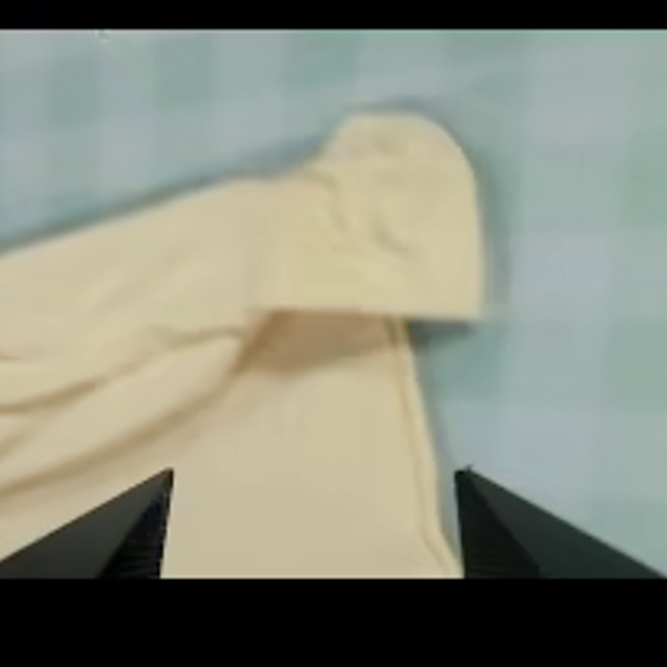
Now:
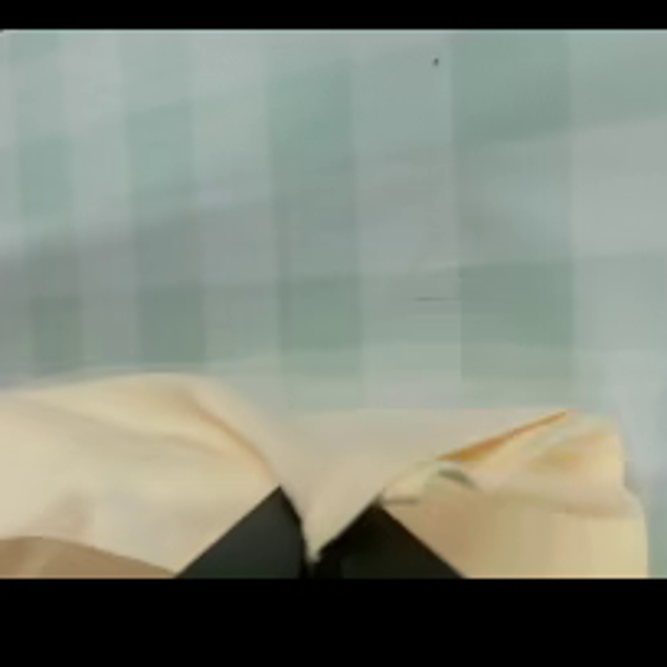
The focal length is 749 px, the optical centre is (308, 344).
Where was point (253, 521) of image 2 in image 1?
on the gripper
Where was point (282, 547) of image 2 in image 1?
on the gripper
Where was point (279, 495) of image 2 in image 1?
on the gripper
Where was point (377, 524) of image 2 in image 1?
on the gripper
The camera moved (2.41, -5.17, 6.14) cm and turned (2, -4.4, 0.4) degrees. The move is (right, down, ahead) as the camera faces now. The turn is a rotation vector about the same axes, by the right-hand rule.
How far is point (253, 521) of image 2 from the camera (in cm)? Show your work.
Match in image 1: it moves with the camera, so can't triangulate
Estimated depth ≈ 15.7 cm
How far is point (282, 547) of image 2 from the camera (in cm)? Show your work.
Match in image 1: it moves with the camera, so can't triangulate
Estimated depth ≈ 14.4 cm
